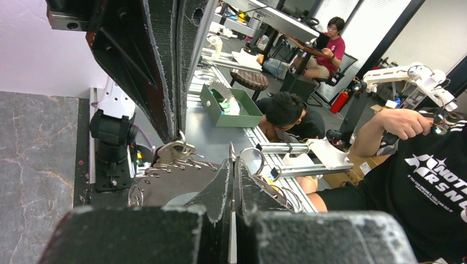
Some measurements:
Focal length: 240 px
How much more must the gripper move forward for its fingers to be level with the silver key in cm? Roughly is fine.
1 centimeter.
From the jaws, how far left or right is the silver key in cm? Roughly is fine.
4 centimeters left.
